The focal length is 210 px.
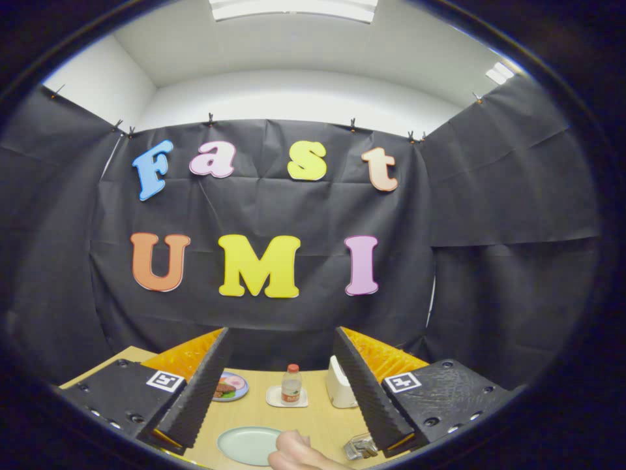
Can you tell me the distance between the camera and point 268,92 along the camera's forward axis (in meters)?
1.071

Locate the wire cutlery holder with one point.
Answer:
[360, 446]

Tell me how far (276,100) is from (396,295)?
1.468 m

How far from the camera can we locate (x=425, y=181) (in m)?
1.022

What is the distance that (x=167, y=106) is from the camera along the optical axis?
0.951 meters

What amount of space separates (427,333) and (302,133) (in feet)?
4.608

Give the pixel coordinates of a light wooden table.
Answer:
(319, 418)

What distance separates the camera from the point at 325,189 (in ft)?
3.237

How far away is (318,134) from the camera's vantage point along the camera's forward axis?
103.6 cm

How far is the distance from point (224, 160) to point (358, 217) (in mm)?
732

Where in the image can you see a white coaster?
[275, 398]

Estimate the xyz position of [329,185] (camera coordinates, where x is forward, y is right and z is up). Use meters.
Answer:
(0.995, 0.085, 0.277)

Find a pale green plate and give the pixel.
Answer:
(247, 445)

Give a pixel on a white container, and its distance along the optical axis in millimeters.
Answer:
(338, 384), 467 millimeters

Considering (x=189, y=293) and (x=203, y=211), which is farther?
(x=203, y=211)

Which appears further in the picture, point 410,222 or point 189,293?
point 410,222

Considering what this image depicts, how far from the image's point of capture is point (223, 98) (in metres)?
1.014

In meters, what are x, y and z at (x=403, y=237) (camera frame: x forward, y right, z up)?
(0.990, 0.456, -0.014)

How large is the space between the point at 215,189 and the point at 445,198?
112.8 cm

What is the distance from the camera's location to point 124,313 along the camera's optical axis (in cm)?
64.2

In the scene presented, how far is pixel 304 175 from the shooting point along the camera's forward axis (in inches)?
38.48

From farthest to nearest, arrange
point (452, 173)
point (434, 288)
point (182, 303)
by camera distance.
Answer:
point (434, 288)
point (452, 173)
point (182, 303)
